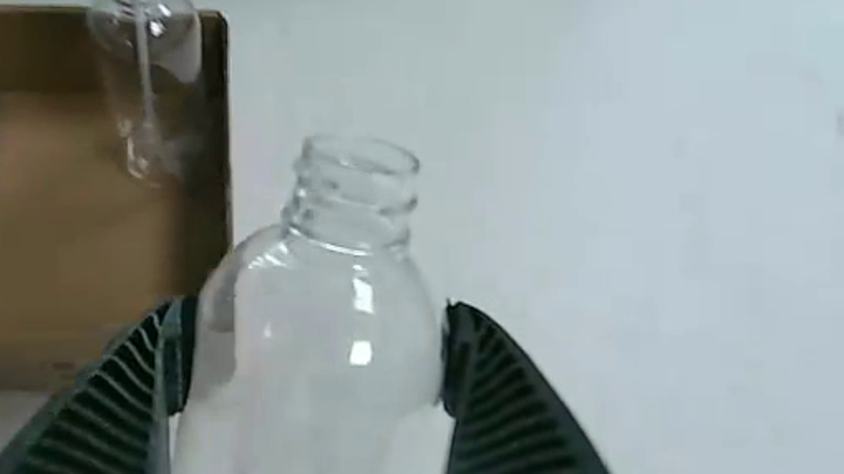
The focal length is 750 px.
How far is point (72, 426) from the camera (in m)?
0.095
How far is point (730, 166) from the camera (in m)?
0.405
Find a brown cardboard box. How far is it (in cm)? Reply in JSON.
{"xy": [72, 247], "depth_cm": 33.1}
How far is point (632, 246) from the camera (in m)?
0.370
